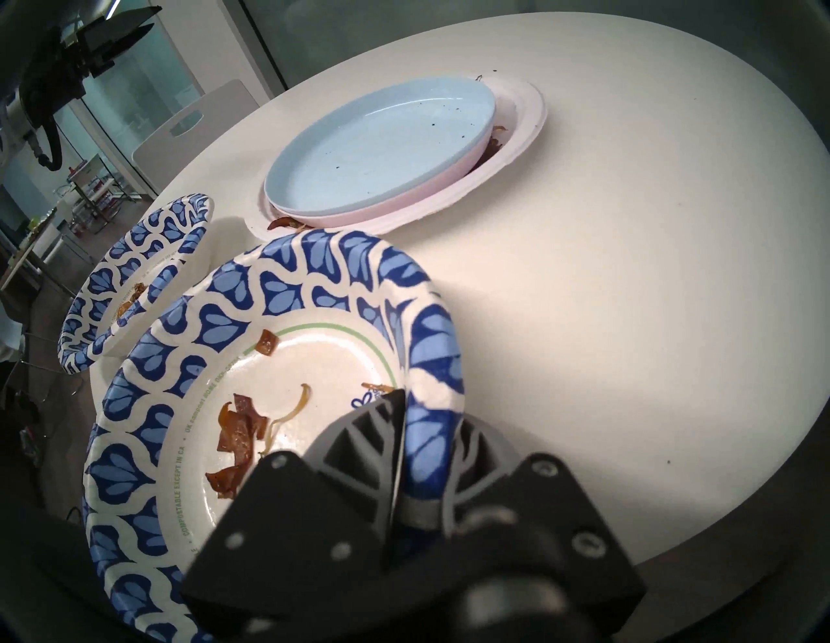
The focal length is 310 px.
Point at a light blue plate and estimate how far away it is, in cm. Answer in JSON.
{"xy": [396, 137], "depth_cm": 24.8}
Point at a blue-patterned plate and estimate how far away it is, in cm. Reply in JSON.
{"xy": [352, 309], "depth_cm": 15.8}
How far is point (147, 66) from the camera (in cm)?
136.6
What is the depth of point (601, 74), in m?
0.264
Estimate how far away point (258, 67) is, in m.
1.022
